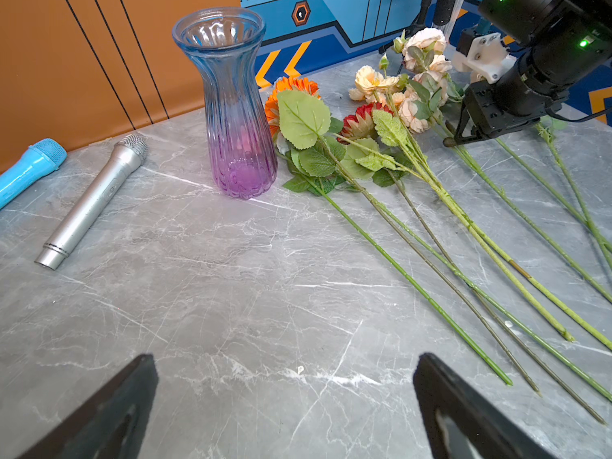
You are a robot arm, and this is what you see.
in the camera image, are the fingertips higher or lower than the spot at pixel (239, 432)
The fingertips are higher in the camera image.
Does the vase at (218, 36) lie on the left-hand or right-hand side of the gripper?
Confirmed: left.
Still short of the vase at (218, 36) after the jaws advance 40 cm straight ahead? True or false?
false
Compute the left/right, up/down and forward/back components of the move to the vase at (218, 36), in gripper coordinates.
It's 8.1 cm left, 11.8 cm up and 31.3 cm forward.
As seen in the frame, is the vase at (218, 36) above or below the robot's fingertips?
In the frame, the vase at (218, 36) is above the robot's fingertips.
